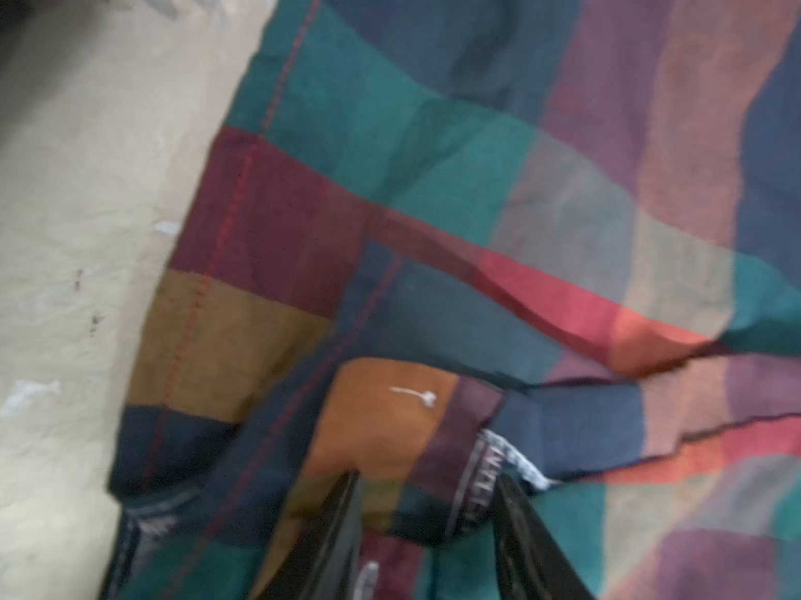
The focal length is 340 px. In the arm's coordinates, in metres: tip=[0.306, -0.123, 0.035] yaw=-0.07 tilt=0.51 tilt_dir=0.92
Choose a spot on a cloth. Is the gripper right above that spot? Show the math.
Cloth: pixel (642, 187)
Spot straight below the gripper: (422, 496)
Offset right in the image ≈ 0.081 m
Offset up in the image ≈ 0.086 m
Image right, in the arm's axes = (cos(yaw), sin(yaw)) = (cos(-0.07), sin(-0.07)) = (0.998, -0.070)
Image up, in the arm's axes = (-sin(yaw), cos(yaw)) = (0.070, 0.998)
Move = offset right × image right + offset up × image up = 0.081 × (0.998, -0.070) + 0.086 × (0.070, 0.998) = (0.087, 0.080) m
Target = tip + move = (0.306, -0.123) + (0.087, 0.080) = (0.393, -0.043) m
Length of the move = √(0.087² + 0.080²) = 0.118 m
Lined up (within 0.02 m)? 0.118 ≥ 0.02, so no
